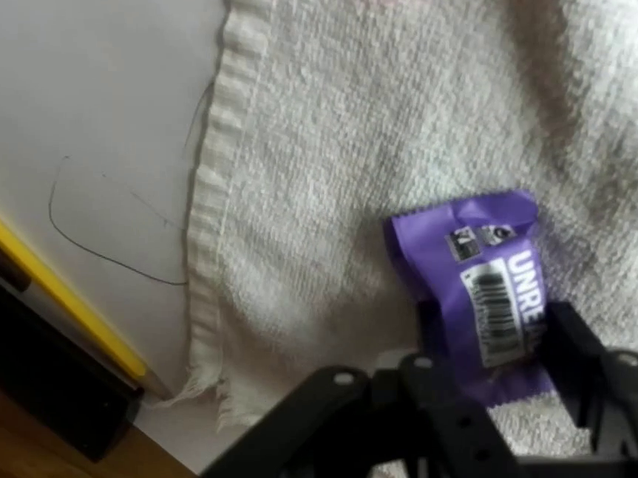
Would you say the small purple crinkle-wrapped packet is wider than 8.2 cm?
No.

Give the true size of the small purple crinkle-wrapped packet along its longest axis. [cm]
~6.1 cm.

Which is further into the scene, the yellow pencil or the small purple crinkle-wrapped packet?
The yellow pencil.

